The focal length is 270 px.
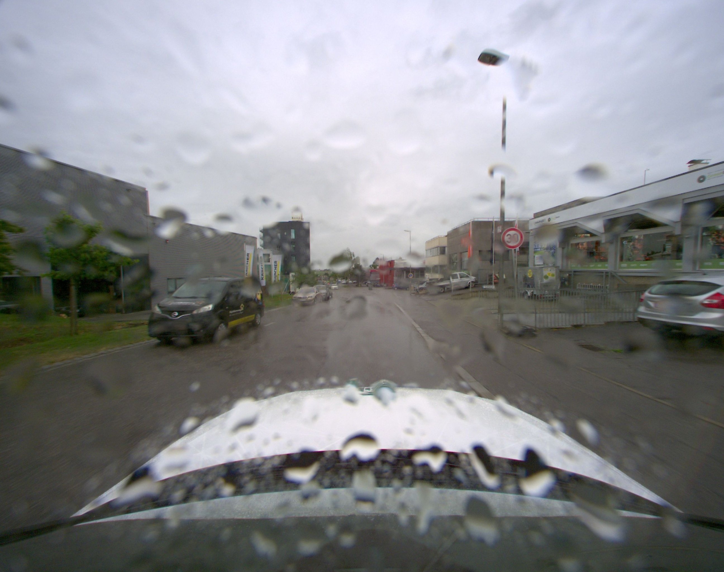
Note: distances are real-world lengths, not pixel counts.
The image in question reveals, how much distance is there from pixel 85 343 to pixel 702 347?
14.3 metres

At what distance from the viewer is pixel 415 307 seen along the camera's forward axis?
16255 millimetres

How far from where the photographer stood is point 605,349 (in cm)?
621

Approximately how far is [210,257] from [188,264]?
120 inches

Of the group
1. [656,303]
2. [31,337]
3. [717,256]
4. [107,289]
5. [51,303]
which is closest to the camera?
[656,303]

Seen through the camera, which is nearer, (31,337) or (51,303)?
(31,337)

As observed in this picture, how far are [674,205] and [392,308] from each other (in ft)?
46.4

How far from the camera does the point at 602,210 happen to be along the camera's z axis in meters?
16.0

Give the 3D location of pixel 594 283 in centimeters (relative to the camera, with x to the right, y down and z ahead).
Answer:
(1402, -8, 1670)

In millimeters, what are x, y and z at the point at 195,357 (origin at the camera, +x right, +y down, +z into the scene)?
(-3626, 1528, 5712)

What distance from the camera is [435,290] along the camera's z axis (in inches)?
1233

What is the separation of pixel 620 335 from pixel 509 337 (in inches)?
106

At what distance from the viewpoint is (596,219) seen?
16441mm

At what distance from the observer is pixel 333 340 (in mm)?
7467

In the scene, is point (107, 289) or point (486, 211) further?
point (107, 289)

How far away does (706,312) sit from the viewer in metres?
5.49

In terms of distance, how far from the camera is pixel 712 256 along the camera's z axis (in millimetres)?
11873

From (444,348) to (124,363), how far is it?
661 cm

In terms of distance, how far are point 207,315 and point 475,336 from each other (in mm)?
7335

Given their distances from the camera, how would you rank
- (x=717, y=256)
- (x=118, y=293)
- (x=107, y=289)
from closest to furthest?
1. (x=717, y=256)
2. (x=118, y=293)
3. (x=107, y=289)

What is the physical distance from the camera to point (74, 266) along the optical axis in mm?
7707

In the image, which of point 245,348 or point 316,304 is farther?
point 316,304

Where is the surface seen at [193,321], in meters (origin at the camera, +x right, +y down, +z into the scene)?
(-4.43, 0.94, 6.92)
